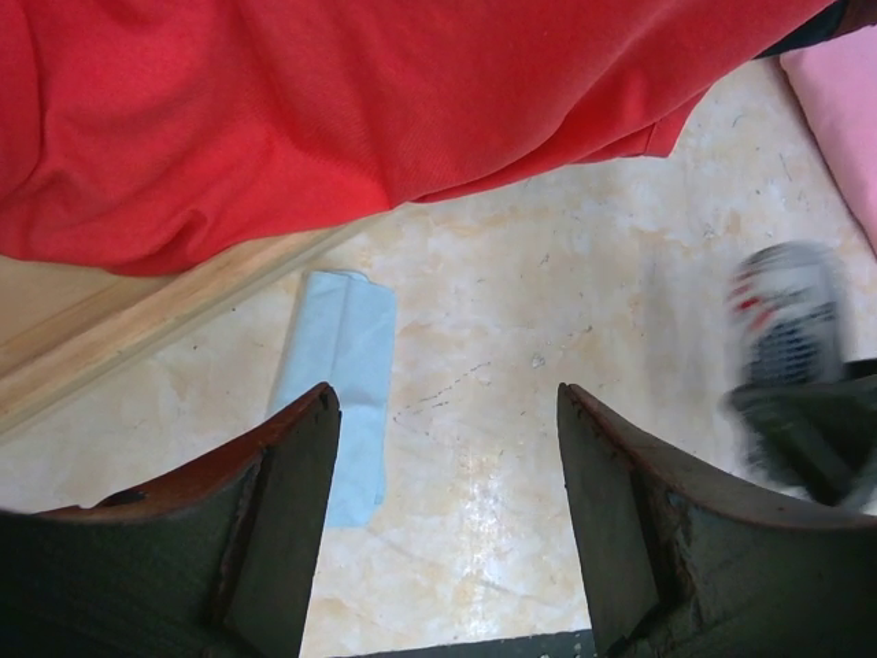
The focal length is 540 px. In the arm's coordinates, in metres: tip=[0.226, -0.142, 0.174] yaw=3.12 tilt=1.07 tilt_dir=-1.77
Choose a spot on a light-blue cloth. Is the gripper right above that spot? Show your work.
Light-blue cloth: at (343, 336)
Where the gripper would land: (363, 410)
Error right in the image ≈ -0.013 m
Error up in the image ≈ 0.041 m
Image right, in the arm's axes = (cos(yaw), sin(yaw)) = (cos(3.12), sin(3.12)) = (-1.000, 0.022)
Image up, in the arm's axes = (-sin(yaw), cos(yaw)) = (-0.022, -1.000)
Move = error right * image right + error up * image up = -0.013 * (-1.000, 0.022) + 0.041 * (-0.022, -1.000) = (0.012, -0.041) m
Target = tip + move = (0.226, -0.142) + (0.012, -0.041) = (0.238, -0.183) m
Distance to move = sqrt(0.012^2 + (-0.041)^2) = 0.043 m
Lined up (within 0.02 m)? 0.043 >= 0.02, so no
